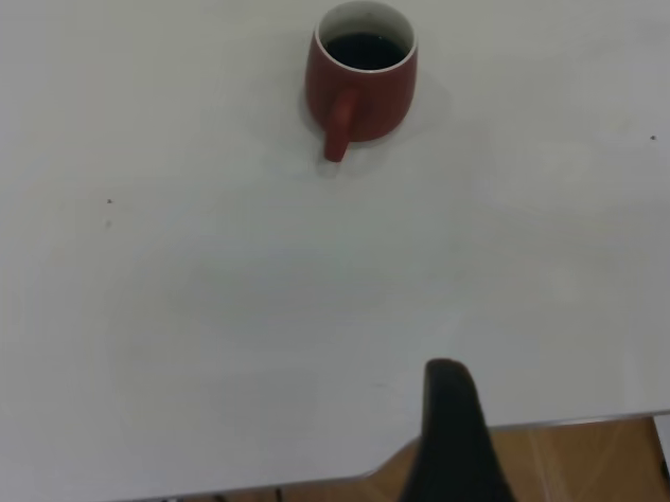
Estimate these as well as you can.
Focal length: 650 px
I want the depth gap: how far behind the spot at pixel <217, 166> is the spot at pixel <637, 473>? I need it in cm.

84.8 centimeters

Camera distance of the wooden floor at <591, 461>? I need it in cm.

141.4 centimeters

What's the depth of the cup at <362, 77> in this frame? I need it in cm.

49.7 centimeters

